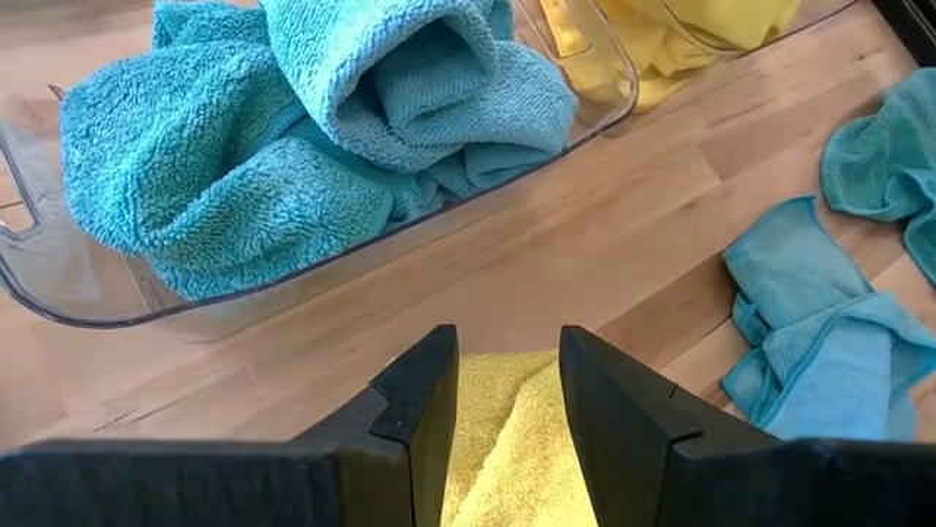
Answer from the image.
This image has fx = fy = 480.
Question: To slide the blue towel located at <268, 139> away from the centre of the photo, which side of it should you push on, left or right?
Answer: right

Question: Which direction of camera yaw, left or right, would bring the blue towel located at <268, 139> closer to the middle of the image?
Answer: left

